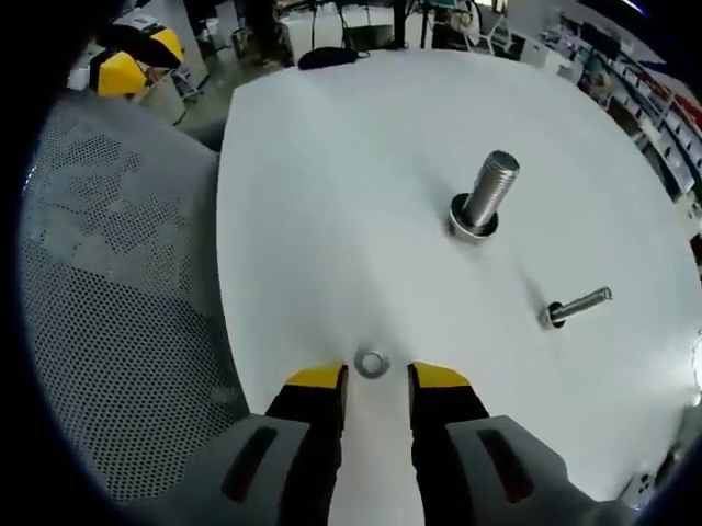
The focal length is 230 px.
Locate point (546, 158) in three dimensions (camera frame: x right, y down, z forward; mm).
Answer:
(213, -126, 195)

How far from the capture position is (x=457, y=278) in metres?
0.14

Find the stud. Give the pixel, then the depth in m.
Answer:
(483,196), 0.118 m

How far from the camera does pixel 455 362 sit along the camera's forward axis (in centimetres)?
12.3

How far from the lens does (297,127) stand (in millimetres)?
216

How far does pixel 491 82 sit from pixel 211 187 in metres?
0.47

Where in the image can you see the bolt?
(576,307)

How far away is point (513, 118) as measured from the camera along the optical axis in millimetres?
227

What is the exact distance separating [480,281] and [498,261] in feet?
0.07

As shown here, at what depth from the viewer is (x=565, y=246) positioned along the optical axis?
0.491 ft

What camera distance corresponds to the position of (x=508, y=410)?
107 millimetres

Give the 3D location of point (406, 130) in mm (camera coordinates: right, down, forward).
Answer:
(39, -134, 205)

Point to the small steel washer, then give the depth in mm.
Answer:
[372, 362], 125 mm

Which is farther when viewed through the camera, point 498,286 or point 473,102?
point 473,102

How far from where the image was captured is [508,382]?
0.376 feet

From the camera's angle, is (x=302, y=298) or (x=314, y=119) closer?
(x=302, y=298)

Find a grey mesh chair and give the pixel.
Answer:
(110, 274)

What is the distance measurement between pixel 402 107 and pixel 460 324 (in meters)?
0.24

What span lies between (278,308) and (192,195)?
166 mm

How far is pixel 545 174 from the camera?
7.21 inches

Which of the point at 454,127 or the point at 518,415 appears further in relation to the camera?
the point at 454,127
